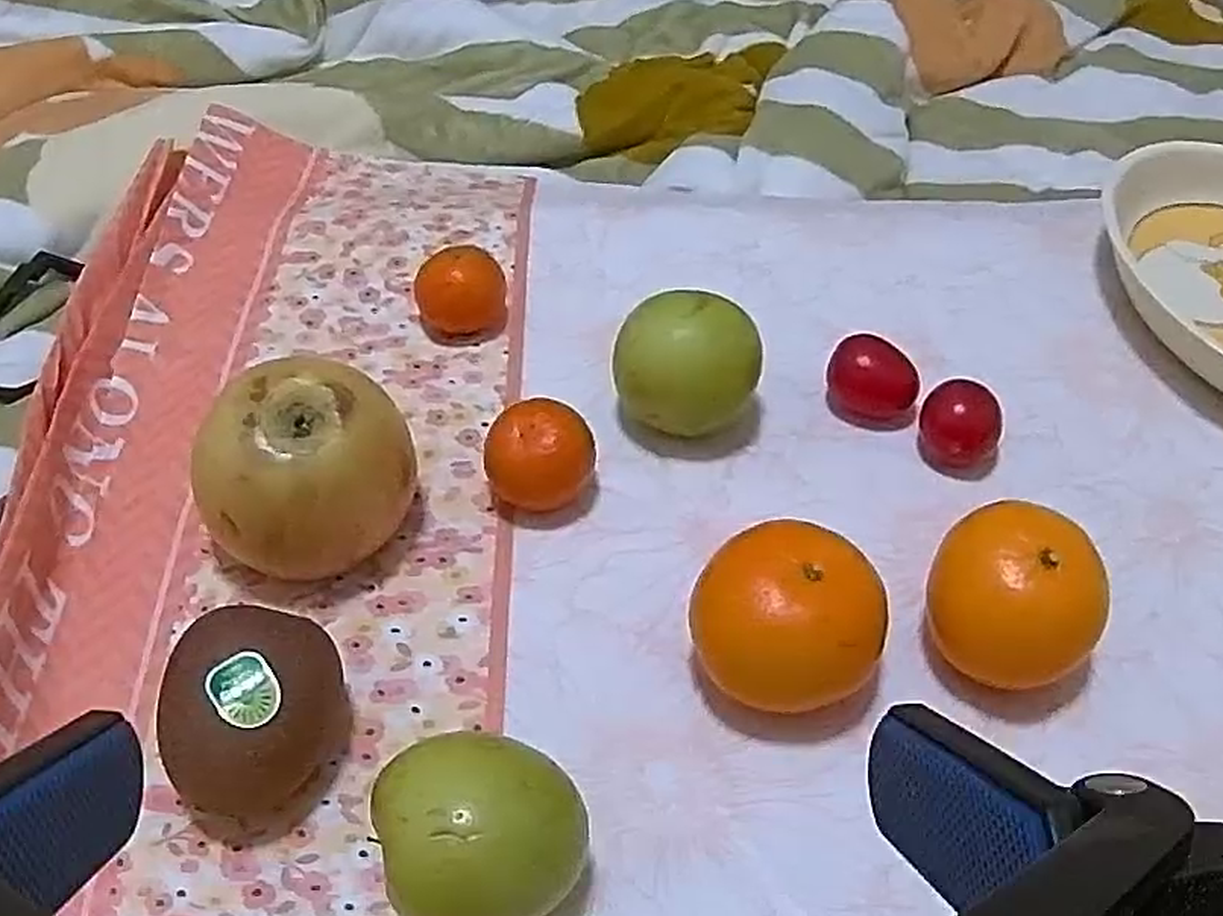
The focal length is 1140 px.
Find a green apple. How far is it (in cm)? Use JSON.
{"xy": [484, 833], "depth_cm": 25.8}
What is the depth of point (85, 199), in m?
0.811
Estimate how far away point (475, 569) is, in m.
0.369
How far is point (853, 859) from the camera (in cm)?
29.3
